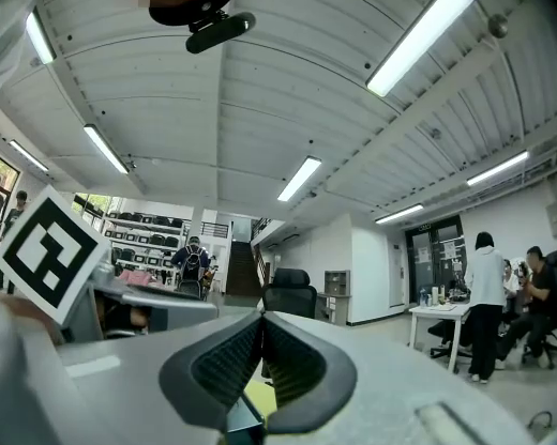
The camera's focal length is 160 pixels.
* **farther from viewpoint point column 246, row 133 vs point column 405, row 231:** point column 405, row 231
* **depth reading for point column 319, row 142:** 2.08 meters
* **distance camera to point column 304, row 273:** 1.41 meters
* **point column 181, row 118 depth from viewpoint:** 1.65 meters
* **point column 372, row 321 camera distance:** 3.24 meters
